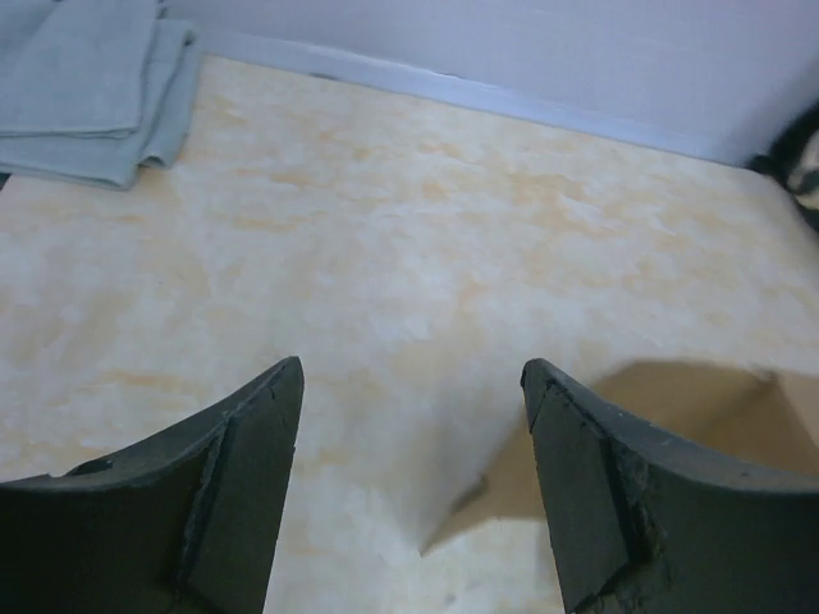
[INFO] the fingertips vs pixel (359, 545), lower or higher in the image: higher
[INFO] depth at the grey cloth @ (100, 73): 40 centimeters
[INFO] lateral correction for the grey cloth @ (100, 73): 26 centimeters left
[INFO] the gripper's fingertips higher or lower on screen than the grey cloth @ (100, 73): lower
